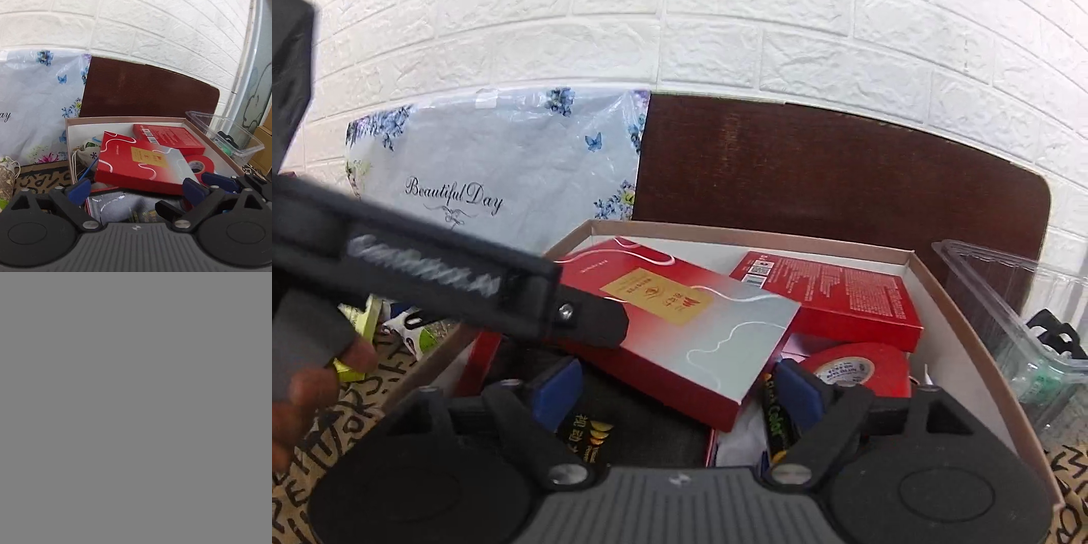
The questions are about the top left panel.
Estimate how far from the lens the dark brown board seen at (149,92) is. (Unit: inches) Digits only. 14.8
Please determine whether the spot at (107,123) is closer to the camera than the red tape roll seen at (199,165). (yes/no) no
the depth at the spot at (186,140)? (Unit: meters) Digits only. 0.321
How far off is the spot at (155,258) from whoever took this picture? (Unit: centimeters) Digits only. 3.8
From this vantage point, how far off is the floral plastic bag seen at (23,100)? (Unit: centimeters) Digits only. 24.0
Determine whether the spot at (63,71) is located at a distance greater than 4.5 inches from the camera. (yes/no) yes
